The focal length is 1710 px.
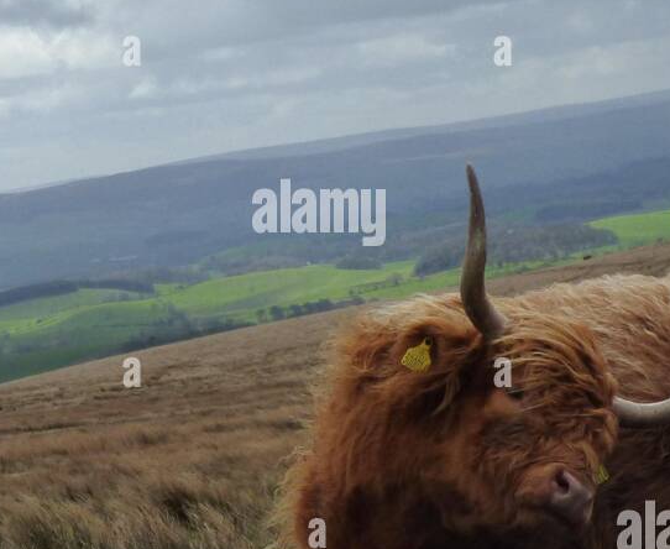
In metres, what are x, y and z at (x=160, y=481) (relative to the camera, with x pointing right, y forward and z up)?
(-2.19, 21.36, -2.59)

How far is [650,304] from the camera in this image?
677 cm

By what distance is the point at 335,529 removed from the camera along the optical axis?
6.48 metres

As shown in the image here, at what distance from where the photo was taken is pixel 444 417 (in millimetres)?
6161

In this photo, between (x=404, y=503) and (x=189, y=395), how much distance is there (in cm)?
4260

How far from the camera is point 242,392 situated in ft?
153

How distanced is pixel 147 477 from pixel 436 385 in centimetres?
1650

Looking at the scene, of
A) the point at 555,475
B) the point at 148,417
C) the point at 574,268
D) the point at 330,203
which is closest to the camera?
the point at 555,475

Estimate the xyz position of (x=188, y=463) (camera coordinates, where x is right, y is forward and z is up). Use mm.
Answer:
(-2101, 24470, -2704)

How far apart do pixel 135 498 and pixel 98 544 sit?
7.52 ft

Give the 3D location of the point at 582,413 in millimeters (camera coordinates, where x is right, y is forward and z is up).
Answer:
(860, 5939, -483)

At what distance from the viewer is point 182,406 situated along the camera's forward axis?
44.7 metres

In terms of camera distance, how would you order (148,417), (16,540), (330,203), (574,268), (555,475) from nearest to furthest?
1. (555,475)
2. (330,203)
3. (16,540)
4. (148,417)
5. (574,268)

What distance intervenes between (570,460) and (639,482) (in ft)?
1.93

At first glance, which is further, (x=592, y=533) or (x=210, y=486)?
(x=210, y=486)

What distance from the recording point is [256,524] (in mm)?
18294

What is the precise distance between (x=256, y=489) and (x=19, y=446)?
14676mm

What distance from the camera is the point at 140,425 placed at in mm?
36687

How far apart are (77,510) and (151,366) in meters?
43.6

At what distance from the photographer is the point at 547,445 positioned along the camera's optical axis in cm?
585

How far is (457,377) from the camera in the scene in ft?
20.2

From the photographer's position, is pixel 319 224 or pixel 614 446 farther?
pixel 319 224

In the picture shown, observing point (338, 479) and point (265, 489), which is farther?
point (265, 489)
